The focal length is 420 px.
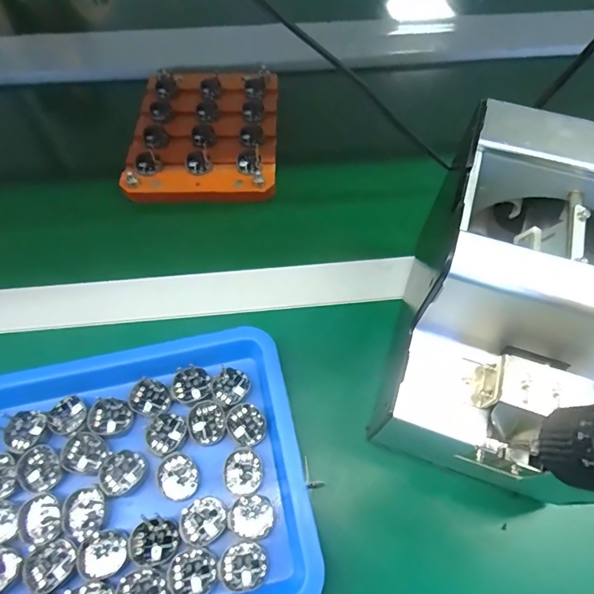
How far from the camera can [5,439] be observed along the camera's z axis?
275 mm

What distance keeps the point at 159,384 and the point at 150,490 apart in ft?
0.223

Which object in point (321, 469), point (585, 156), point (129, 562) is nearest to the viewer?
point (585, 156)

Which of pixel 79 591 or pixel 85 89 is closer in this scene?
pixel 79 591

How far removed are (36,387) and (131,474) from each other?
0.295ft

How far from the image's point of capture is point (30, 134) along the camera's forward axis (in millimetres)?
896

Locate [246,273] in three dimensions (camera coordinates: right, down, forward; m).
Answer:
(-0.043, -0.020, 0.356)

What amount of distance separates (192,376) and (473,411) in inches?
7.33

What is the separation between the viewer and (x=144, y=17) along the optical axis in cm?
75.5

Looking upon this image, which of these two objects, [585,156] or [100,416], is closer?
[585,156]

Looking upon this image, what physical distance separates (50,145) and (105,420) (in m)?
0.907

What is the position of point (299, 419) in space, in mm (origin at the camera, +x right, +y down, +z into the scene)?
(2, 94, 322)

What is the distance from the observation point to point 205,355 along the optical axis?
30.4 cm

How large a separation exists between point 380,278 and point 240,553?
224 millimetres

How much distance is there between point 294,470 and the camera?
26.5 centimetres

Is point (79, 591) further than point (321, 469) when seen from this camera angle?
No

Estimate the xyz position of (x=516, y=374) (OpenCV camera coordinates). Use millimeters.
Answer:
(111, 39, 211)

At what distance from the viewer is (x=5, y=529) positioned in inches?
10.00

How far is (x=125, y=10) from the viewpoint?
32.04 inches

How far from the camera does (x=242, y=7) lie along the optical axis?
72.4 centimetres

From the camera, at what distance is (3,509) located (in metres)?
0.260

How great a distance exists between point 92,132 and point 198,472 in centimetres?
102.7

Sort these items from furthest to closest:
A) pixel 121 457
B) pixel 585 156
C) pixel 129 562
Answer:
1. pixel 121 457
2. pixel 129 562
3. pixel 585 156
